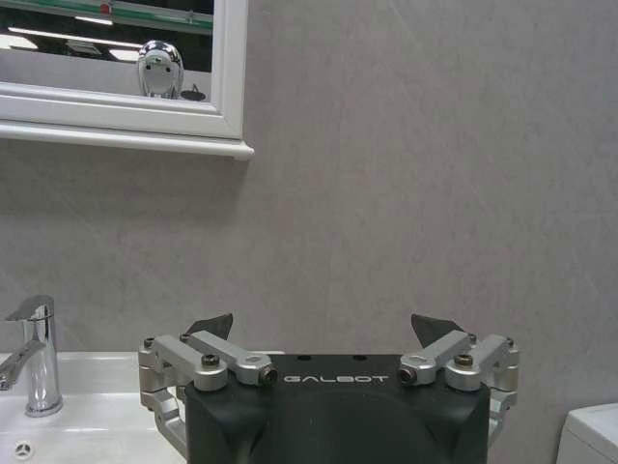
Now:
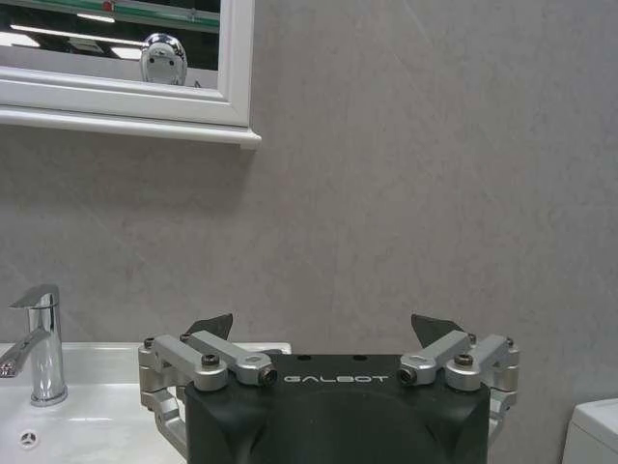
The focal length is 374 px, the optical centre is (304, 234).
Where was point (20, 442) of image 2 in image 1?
[15, 453]
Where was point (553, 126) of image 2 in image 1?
[545, 134]
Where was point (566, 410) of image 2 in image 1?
[559, 416]
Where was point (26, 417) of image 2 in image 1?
[21, 428]
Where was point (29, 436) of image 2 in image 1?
[24, 447]
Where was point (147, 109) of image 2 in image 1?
[141, 123]
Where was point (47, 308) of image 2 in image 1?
[42, 320]
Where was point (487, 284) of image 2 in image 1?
[480, 291]
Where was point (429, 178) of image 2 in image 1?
[422, 187]
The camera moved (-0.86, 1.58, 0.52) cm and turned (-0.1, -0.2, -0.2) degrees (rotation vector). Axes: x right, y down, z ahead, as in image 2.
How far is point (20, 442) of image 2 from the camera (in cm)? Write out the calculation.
Match in image 1: (15, 453)
Lens distortion: small
With the camera's turn undone = (15, 453) rotated by (0.1, 0.2, 0.2) degrees = (17, 451)
Disparity in y = 451 - 442 = 9 px, too small to triangulate
Estimated depth: about 52.3 cm
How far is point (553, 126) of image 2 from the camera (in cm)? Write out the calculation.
Match in image 1: (545, 134)
Lens distortion: small
With the camera's turn undone = (545, 134) rotated by (0.1, 0.2, 0.2) degrees = (547, 134)
Disparity in y = 134 - 126 = 8 px, too small to triangulate
Estimated depth: about 72.1 cm
